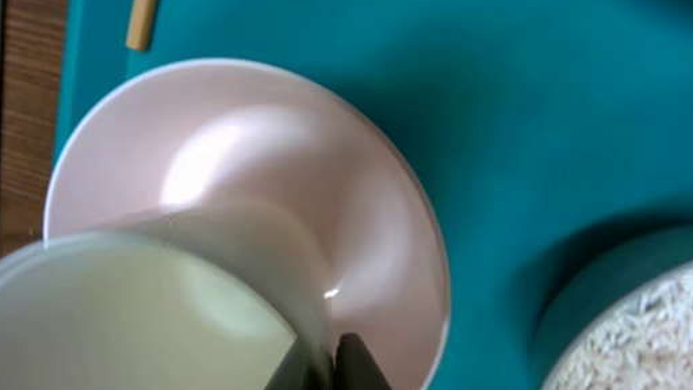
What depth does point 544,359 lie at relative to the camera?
14.2 centimetres

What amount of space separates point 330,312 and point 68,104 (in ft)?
0.40

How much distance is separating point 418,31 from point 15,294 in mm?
132

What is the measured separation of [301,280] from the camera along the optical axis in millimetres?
146

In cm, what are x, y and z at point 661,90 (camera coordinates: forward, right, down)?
(13.5, 9.4, -3.1)

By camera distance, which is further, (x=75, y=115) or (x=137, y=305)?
(x=75, y=115)

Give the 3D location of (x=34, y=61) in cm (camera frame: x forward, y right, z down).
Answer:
(16.9, -12.5, -5.4)

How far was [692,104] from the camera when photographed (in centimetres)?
13.4

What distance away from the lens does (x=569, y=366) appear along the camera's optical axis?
0.14 metres

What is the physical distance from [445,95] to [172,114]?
8.7cm

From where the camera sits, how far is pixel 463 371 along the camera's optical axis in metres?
0.16

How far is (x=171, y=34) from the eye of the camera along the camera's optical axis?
0.506 ft

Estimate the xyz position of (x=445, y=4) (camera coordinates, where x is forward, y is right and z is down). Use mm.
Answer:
(139, 31, -60)

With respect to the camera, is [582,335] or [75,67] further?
[75,67]

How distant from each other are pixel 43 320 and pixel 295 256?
0.241 feet

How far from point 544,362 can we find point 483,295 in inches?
1.08

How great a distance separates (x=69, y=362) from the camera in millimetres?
107

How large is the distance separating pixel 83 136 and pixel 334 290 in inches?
3.68

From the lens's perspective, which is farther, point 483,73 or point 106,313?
point 483,73

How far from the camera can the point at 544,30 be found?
136mm

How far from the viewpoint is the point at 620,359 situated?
144 mm
